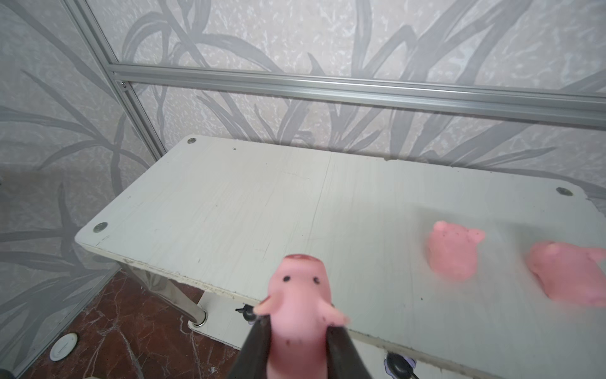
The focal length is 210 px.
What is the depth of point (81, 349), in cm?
45.9
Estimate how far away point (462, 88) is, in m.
0.32
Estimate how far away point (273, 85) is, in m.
0.40
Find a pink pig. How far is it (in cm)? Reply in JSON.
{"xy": [453, 241], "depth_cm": 16.5}
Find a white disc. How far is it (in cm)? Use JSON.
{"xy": [64, 345], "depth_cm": 46.2}
